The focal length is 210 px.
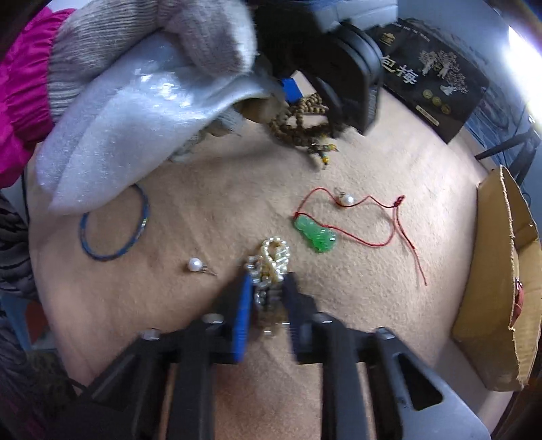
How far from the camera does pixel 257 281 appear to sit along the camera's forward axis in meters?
0.116

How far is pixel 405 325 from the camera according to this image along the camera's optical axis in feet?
0.357

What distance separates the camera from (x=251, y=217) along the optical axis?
137 millimetres

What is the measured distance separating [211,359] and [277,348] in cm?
5.4

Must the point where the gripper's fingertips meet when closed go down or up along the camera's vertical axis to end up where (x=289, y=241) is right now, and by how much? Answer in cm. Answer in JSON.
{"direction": "up", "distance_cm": 2.6}

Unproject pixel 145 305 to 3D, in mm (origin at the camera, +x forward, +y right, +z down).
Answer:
(107, -75, 50)

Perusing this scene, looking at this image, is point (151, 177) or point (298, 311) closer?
point (298, 311)

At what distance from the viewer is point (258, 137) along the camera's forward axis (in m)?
0.168

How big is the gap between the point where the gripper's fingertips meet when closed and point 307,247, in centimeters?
3.4

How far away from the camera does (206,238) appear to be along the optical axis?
0.423 ft

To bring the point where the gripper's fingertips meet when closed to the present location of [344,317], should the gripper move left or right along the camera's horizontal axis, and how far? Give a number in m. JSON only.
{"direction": "right", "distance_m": 0.046}

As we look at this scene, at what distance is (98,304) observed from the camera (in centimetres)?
10.1

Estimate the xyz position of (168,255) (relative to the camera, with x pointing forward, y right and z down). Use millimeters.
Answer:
(123, -63, 19)

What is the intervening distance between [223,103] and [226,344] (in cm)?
9.7

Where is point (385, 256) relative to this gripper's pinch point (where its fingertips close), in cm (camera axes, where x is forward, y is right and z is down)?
(0.1, 8.4, -1.5)

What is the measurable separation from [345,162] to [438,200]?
114 millimetres

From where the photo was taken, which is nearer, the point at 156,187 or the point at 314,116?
the point at 156,187

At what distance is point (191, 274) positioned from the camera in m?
0.119

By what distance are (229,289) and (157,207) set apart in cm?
8.3

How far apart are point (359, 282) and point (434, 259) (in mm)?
82

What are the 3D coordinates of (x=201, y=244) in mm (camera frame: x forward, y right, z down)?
(127, -41, 12)

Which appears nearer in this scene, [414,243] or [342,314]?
[342,314]

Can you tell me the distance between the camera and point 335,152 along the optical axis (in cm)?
16.9

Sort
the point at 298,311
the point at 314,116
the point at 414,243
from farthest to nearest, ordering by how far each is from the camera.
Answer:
1. the point at 314,116
2. the point at 414,243
3. the point at 298,311

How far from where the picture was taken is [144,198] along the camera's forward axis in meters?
0.138

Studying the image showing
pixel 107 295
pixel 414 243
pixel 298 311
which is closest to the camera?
pixel 298 311

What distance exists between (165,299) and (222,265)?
0.138ft
